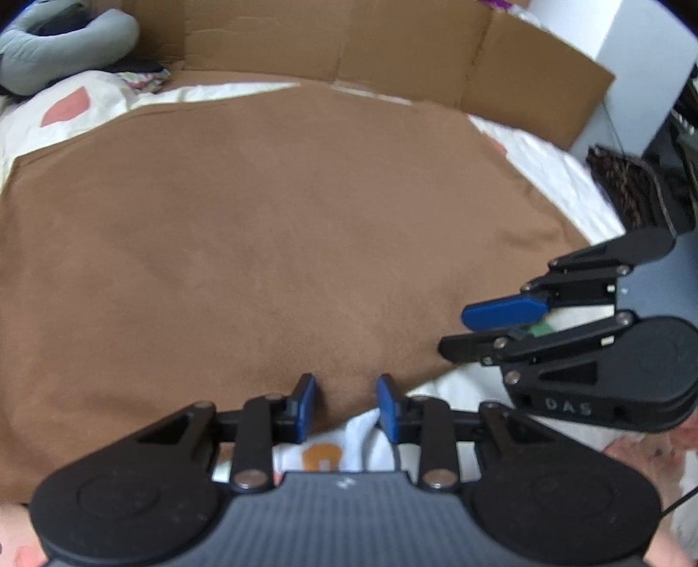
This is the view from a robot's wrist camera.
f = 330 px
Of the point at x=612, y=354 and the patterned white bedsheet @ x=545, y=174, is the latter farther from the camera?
yes
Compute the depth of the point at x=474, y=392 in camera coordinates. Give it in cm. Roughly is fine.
17 cm
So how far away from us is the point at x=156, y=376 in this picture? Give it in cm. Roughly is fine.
14 cm
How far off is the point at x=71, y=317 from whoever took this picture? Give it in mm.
148 mm
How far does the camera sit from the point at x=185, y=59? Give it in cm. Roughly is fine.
40 cm
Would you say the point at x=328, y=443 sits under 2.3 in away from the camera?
no
